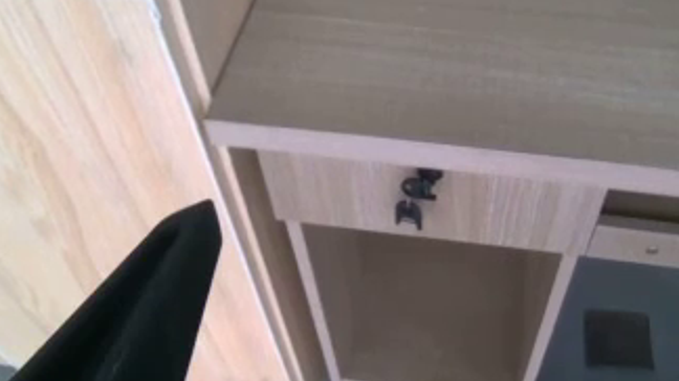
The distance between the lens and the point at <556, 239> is 59.9 cm.
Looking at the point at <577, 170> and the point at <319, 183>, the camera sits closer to the point at <577, 170>.
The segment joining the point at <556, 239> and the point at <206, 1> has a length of 34.5 cm.
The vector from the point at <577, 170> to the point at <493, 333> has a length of 58.8 cm.
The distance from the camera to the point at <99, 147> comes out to 60.8 cm.
